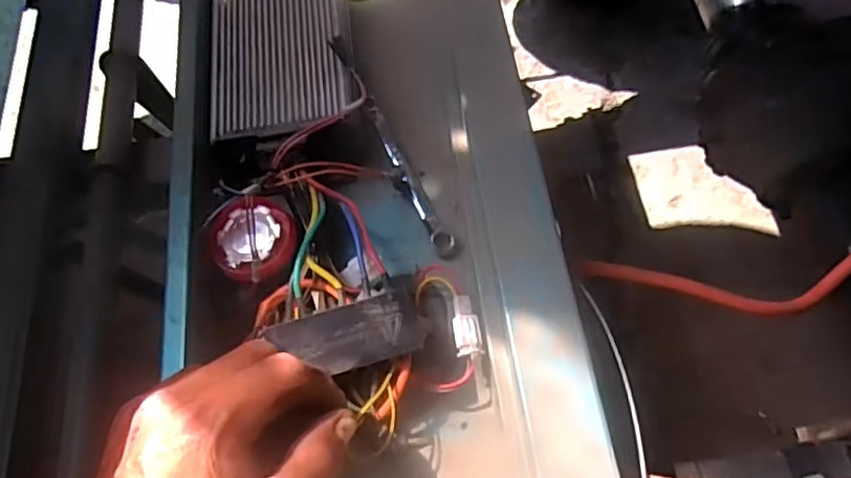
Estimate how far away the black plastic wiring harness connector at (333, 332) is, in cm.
34.6
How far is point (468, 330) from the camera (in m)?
0.366
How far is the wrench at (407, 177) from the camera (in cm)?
44.6
